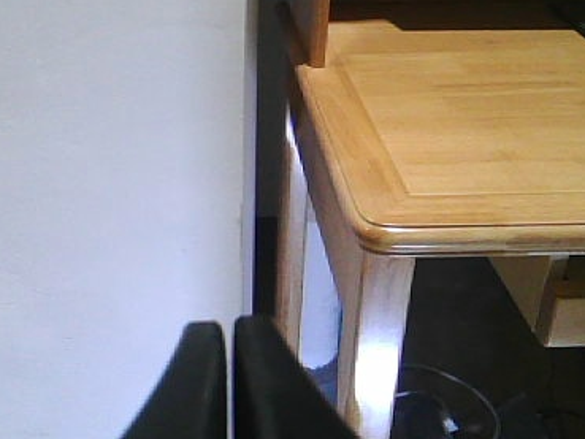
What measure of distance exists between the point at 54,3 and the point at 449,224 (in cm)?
41.5

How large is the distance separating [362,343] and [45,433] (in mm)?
542

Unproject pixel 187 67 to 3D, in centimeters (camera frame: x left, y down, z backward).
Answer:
(10.1, -14.8, -75.4)

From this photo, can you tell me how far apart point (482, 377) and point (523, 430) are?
12.8 cm

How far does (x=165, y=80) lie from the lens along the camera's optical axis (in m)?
0.76

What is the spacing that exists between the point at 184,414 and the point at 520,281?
0.58 meters

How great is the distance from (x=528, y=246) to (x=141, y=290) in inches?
18.45

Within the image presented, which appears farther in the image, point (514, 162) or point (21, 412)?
point (21, 412)

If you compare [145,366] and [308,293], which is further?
[308,293]

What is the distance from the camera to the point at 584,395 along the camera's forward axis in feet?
4.42

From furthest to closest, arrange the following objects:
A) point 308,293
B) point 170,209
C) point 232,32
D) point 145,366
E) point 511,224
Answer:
point 308,293 → point 145,366 → point 170,209 → point 232,32 → point 511,224

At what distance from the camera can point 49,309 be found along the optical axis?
88.2cm

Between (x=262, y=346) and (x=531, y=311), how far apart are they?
1.811ft

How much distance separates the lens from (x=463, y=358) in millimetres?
1544

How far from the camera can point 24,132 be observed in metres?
0.77

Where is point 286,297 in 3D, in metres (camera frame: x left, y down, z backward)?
(0.009, 0.113, -1.161)

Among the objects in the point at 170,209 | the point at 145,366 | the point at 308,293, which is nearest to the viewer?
the point at 170,209

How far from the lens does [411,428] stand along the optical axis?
1.38 metres

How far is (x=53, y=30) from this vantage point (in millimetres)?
718

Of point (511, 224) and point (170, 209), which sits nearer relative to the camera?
point (511, 224)

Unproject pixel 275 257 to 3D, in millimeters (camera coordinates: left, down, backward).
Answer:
(24, 53, -1107)

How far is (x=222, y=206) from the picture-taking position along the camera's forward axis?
0.84 m

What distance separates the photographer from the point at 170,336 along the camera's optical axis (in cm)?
92.5
